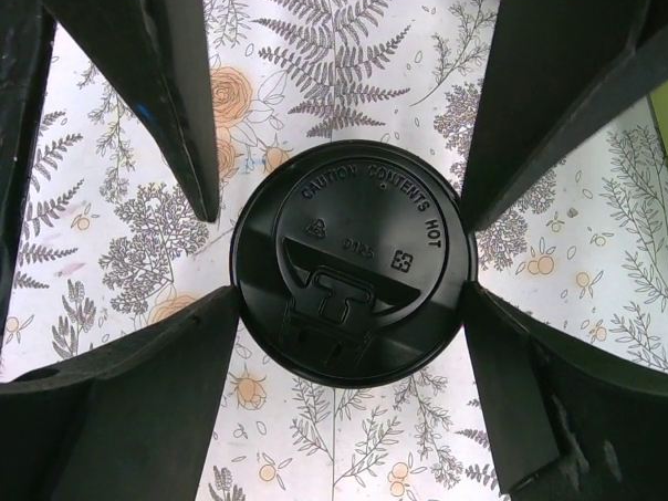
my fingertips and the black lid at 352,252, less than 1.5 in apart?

yes

